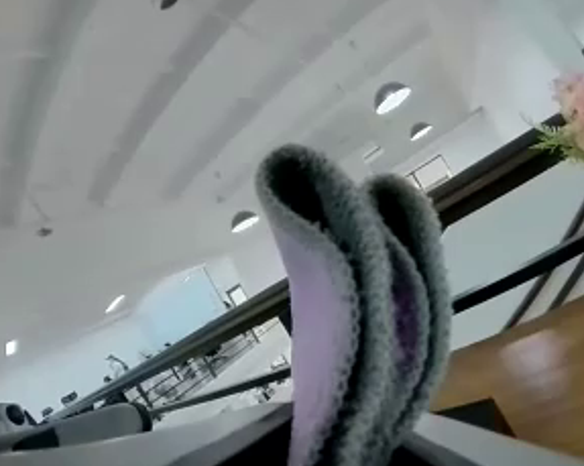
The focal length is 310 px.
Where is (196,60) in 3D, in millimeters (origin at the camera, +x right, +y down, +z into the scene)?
(-1257, -2223, 3705)

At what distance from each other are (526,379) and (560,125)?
0.482m

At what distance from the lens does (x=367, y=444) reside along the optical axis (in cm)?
6.2

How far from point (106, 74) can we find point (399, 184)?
4.241m

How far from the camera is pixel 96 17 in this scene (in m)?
2.533

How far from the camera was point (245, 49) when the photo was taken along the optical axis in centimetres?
388.1

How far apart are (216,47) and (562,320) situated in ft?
14.348

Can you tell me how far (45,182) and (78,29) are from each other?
2.393 m

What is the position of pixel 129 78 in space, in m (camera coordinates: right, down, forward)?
(-2.002, -1.889, 3.427)

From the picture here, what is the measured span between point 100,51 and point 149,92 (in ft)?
3.058

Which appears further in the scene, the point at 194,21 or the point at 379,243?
the point at 194,21

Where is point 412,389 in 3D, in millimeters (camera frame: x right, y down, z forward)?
(30, 40, 68)

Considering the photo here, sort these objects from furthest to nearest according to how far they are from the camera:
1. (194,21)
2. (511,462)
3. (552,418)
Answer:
(194,21)
(552,418)
(511,462)

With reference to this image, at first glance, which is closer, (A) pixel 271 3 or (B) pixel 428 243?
(B) pixel 428 243

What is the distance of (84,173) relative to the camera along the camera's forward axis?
4.328 meters

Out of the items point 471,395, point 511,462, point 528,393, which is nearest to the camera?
point 511,462

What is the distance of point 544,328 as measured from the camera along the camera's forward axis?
0.429 m

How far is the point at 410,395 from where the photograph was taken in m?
0.068

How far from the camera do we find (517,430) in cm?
28.2

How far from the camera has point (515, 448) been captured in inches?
2.22

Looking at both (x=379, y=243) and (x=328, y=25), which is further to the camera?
(x=328, y=25)

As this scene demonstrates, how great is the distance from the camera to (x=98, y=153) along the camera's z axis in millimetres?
4179

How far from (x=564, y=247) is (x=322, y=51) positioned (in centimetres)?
474.8
